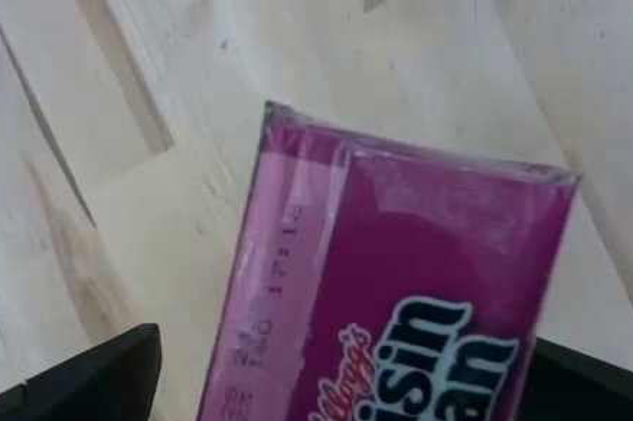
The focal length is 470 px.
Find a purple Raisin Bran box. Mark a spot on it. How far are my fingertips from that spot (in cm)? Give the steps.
Where the fingertips would meet: at (330, 345), depth ≈ 11.0 cm
Purple Raisin Bran box: at (400, 240), depth ≈ 5.9 cm
Ahead = object depth - fingertip depth = 5.9 - 11.0 = -5.1 cm
Right of the fingertips ≈ 0.4 cm
Down from the fingertips ≈ -2.2 cm
Straight-line distance = √(ahead² + right² + down²) = √((-5.1)² + 0.4² + (-2.2)²) = 5.6 cm
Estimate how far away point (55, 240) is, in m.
0.19
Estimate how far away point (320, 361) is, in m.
0.06
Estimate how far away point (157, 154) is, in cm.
18.4
